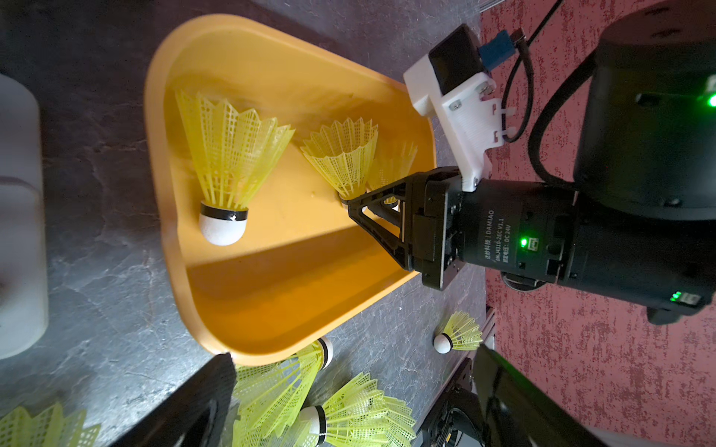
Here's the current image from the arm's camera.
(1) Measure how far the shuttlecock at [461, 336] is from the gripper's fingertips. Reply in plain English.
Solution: The Euclidean distance from the gripper fingertips to the shuttlecock at [461, 336] is 0.394 meters.
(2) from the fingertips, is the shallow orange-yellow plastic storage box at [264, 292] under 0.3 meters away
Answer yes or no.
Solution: Yes
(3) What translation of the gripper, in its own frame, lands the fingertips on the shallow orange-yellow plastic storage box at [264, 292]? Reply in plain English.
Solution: The TCP reaches the shallow orange-yellow plastic storage box at [264, 292] after a tool-frame translation of 0.069 meters to the left, 0.045 meters down and 0.087 meters forward.
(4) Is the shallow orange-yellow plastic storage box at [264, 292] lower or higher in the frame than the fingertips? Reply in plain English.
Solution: The shallow orange-yellow plastic storage box at [264, 292] is higher in the frame.
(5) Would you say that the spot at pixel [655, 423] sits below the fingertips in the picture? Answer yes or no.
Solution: Yes.
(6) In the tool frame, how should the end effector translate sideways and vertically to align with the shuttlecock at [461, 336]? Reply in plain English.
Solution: The alignment correction needed for the shuttlecock at [461, 336] in the tool frame is 0.179 meters to the right and 0.263 meters down.
